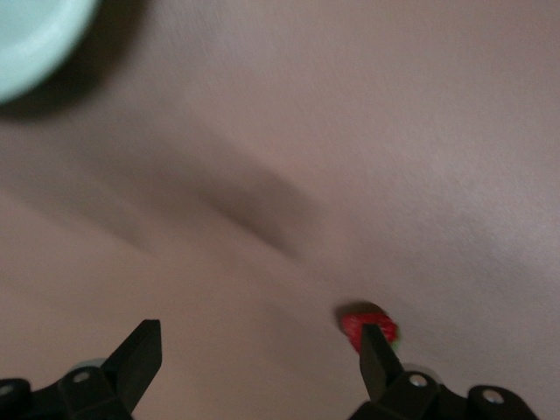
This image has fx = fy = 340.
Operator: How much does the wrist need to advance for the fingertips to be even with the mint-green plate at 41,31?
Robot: 2.4 cm in the pointing direction.
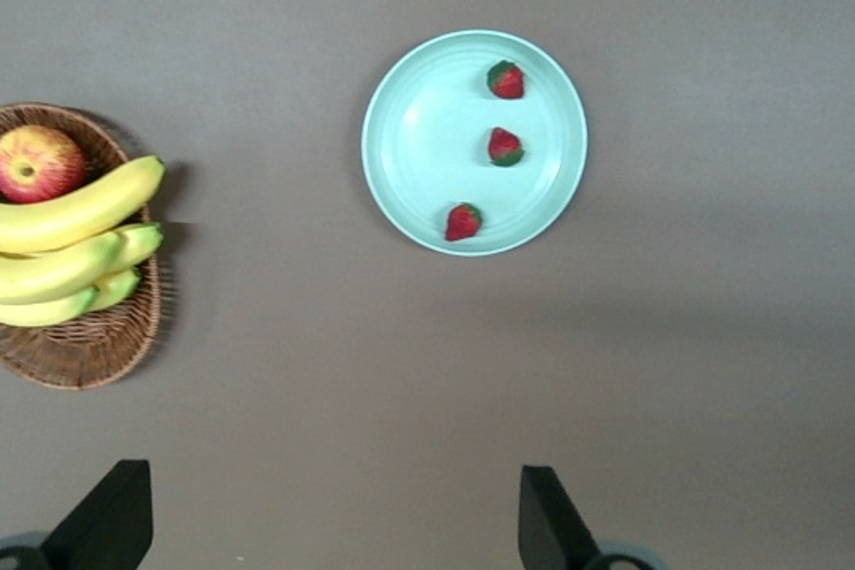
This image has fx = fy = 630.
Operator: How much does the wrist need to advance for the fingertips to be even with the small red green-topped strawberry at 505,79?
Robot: 38.9 cm in the pointing direction.
